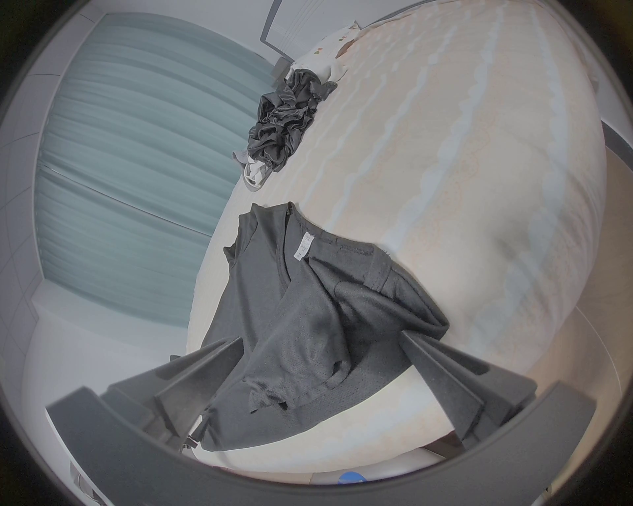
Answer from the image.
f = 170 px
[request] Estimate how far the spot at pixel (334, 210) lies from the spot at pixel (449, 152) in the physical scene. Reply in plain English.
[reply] Roughly 11.6cm in a straight line.
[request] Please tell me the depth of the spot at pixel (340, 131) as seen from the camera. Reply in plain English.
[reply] Roughly 22.3cm.
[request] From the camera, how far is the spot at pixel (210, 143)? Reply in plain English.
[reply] The depth is 115.3cm.
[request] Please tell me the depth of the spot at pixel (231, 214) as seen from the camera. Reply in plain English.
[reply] Maybe 75.3cm.
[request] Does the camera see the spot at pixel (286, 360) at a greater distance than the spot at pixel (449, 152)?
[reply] yes
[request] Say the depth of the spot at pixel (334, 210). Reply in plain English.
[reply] The spot at pixel (334, 210) sits about 17.4cm away.
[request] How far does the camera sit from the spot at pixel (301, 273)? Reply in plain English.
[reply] 16.5cm from the camera.
